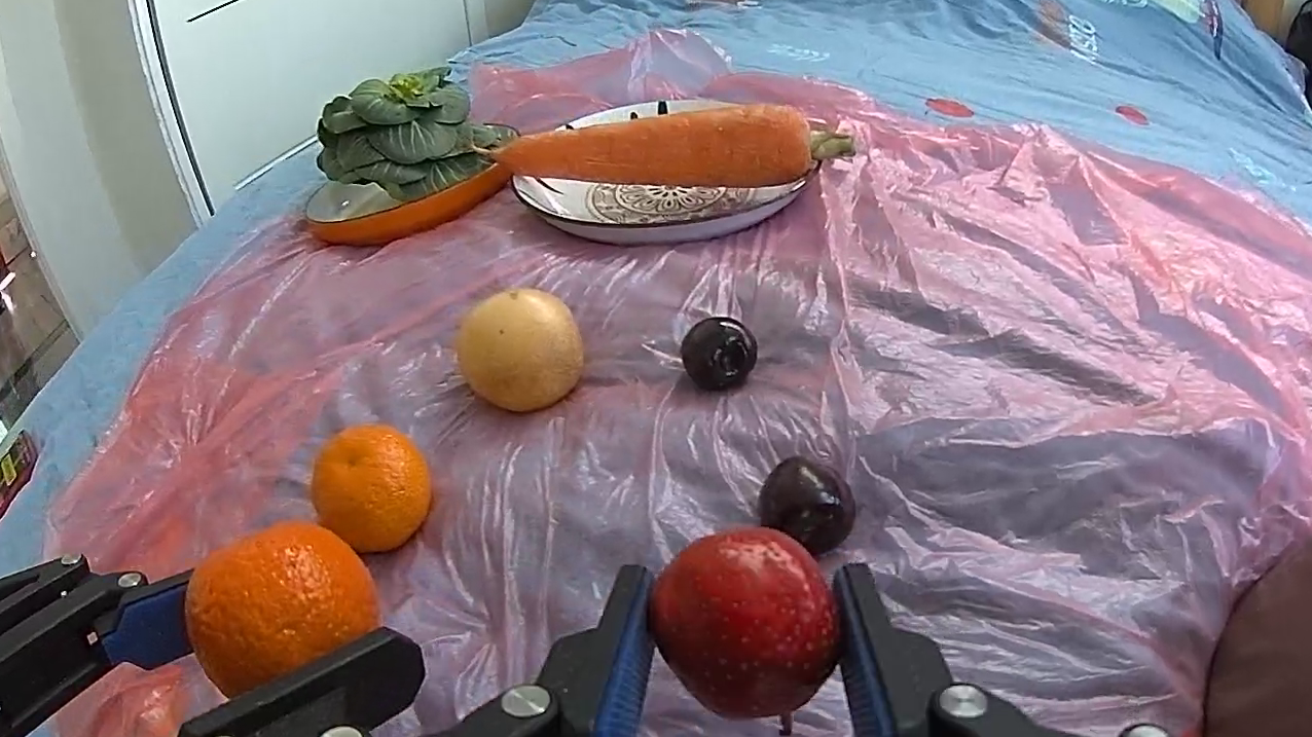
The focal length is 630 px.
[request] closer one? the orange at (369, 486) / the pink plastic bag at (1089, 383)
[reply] the orange
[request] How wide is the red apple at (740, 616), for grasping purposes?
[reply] 3.3cm
